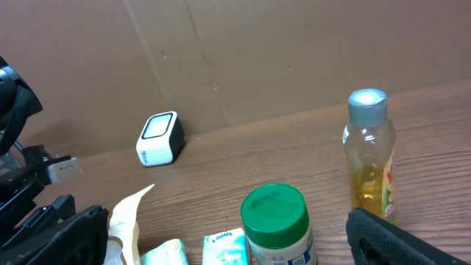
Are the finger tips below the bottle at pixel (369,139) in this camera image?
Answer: Yes.
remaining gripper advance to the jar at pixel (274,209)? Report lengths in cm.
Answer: The jar at pixel (274,209): 10.9cm.
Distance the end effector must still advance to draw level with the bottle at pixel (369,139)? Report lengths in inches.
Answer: I'd say 4.7in.
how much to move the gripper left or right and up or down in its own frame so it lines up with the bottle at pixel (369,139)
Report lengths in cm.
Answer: Shift 12.1cm right and 2.3cm down.
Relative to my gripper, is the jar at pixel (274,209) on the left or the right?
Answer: Hmm, right.
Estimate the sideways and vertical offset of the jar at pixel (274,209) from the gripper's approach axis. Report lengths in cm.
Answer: You'd move 3.9cm right and 9.5cm down.
